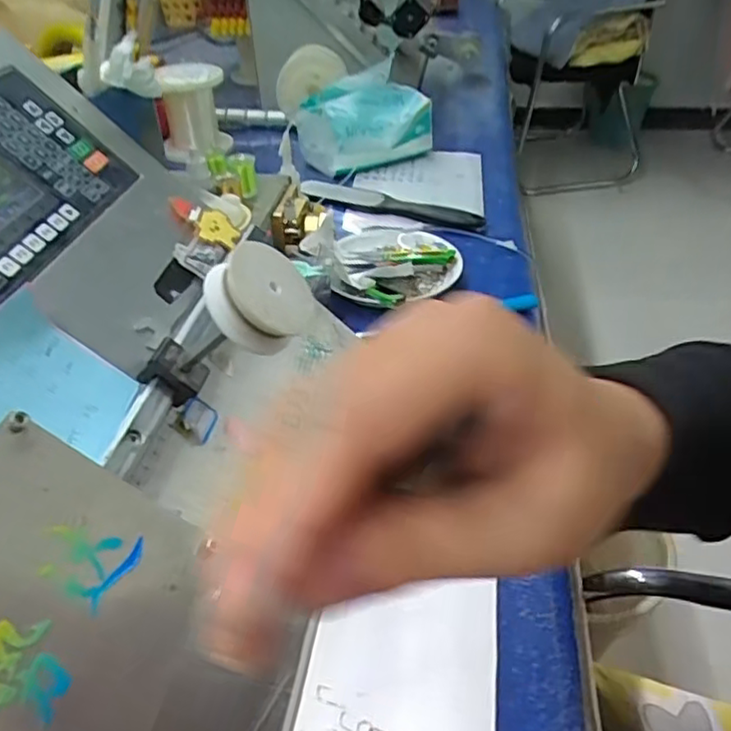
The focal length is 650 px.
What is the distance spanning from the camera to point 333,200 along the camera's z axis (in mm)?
735

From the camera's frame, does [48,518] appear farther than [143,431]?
No

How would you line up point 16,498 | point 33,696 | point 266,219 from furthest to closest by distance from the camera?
point 266,219
point 16,498
point 33,696

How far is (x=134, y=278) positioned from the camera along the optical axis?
0.374m

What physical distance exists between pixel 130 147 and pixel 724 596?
0.528 metres

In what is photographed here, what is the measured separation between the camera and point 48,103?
0.395 meters

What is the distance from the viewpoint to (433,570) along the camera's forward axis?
0.474ft

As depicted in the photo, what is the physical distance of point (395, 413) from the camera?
0.433 feet

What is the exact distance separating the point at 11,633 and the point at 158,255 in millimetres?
243

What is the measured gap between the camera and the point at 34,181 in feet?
1.187

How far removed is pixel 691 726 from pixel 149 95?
2.167ft

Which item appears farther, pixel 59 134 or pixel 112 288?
pixel 59 134

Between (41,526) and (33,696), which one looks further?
(41,526)

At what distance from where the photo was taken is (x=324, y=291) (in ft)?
1.867

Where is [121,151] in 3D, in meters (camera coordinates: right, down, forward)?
(-0.159, -0.139, 0.425)

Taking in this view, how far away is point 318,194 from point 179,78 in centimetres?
23.8

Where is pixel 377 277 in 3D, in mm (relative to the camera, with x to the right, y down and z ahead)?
(11, -79, 588)

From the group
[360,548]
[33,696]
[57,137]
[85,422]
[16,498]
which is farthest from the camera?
[57,137]

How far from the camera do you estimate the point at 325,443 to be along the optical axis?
0.419 feet

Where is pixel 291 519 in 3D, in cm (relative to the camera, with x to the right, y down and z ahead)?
(-1.4, 2.9, 12.5)

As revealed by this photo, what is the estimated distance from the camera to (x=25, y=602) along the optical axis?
0.215m

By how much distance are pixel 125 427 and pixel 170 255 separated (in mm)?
135

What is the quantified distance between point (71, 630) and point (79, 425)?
4.23 inches
